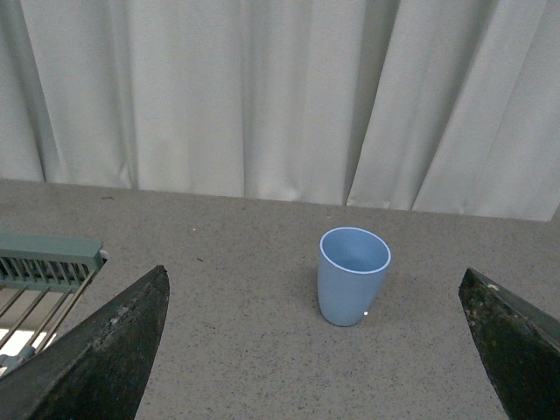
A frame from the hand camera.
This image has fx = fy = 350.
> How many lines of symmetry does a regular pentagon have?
A regular pentagon has five lines of symmetry.
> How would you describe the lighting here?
Soft, dim and fairly even
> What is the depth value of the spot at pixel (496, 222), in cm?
I'd say 64.5cm.
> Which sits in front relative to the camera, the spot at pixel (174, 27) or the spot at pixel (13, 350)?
The spot at pixel (13, 350) is closest.
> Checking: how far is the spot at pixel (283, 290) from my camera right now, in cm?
It's roughly 47.0cm from the lens.
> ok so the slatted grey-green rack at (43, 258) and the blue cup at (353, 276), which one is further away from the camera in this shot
I'd go with the slatted grey-green rack.
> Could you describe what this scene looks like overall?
A plain light blue cup stands on a grey, speckled surface in front of pale curtain-like panels. At the left edge is part of a grey-green slatted rack with metallic-looking bars. Two dark gripper fingers reach in from the lower left and right.
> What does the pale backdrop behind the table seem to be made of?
Fabric, like a curtain
